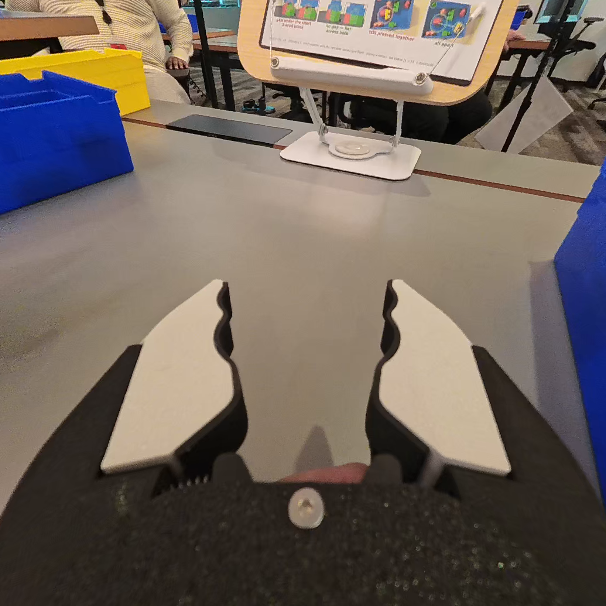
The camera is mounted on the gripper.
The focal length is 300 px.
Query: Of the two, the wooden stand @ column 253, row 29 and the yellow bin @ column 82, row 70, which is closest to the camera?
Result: the wooden stand
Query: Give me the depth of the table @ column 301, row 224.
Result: 36.6 cm
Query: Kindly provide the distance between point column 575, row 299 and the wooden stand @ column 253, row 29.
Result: 50.8 cm
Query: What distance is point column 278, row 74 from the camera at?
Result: 40.4 cm
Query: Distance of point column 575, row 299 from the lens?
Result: 24.8 cm
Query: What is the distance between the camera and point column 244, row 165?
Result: 49.2 cm
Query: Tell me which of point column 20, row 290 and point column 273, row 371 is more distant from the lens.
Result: point column 20, row 290
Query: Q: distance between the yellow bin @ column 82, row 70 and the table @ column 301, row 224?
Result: 56.6 cm
